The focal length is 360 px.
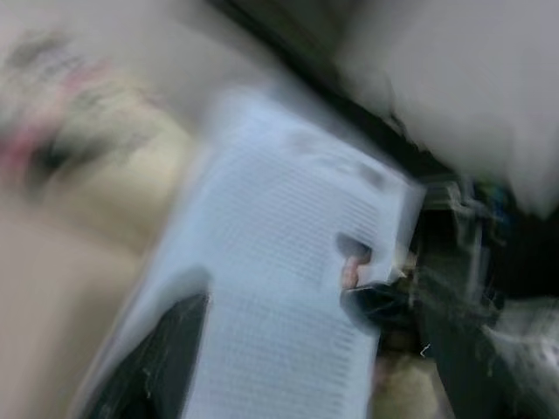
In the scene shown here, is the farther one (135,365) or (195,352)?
(195,352)

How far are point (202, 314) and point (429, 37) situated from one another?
0.950 m

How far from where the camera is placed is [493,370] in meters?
0.070

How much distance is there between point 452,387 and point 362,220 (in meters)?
0.103

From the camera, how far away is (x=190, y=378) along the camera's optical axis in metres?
0.097

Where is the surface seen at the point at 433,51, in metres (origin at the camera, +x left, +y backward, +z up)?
(-0.363, -0.846, 0.378)

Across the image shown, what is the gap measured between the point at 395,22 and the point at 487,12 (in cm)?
21.1

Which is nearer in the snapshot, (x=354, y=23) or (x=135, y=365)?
(x=135, y=365)

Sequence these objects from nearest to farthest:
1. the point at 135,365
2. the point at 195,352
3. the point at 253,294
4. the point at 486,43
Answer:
1. the point at 135,365
2. the point at 195,352
3. the point at 253,294
4. the point at 486,43

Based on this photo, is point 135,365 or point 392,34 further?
point 392,34

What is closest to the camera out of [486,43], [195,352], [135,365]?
[135,365]

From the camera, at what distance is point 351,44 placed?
32.95 inches

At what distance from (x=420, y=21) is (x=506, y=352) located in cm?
97.0

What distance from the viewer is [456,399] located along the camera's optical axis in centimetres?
7.9

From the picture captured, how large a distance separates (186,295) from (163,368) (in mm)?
26

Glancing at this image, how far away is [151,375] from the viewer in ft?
0.234

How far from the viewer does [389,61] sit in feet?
2.819

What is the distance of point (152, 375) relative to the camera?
2.82 inches

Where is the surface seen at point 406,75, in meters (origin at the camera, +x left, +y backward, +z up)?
(-0.298, -0.849, 0.322)

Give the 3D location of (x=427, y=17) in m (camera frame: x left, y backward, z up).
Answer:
(-0.352, -0.854, 0.468)

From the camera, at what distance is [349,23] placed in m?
0.838

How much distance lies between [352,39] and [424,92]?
212 mm

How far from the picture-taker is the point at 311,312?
0.142 metres
